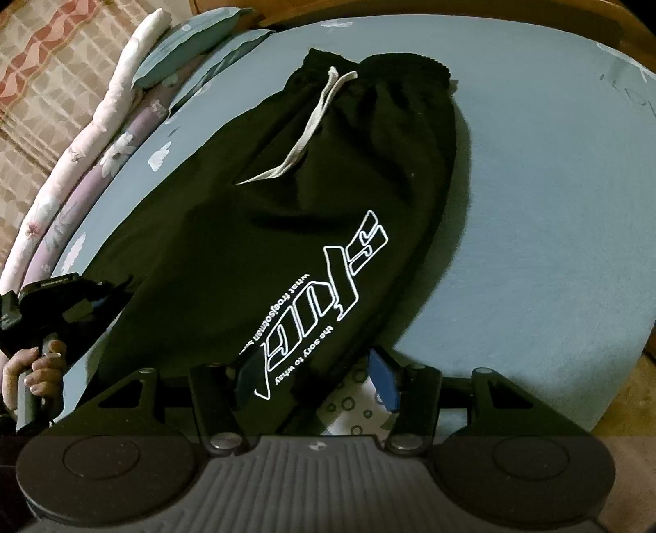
Given 110mm, is the black printed cotton trousers at (329, 213) nearer the camera than that?
A. No B. Yes
=> A. No
What is the depth value of the blue bedsheet at (533, 205)?
A. 105mm B. 154mm
=> B. 154mm
I need to know: is the point at (159, 246) nearer the camera than the point at (191, 322) is?
A. Yes B. No
=> B. No
Tell me if the point at (224, 223) is beyond 200mm from the camera.
A. Yes B. No
=> A. Yes
Camera-to-point at (562, 233) range?
A. 139mm B. 86mm
=> A. 139mm
Out of the point at (85, 252) and the point at (289, 63), which one is the farther away?
A. the point at (289, 63) B. the point at (85, 252)
=> B. the point at (85, 252)
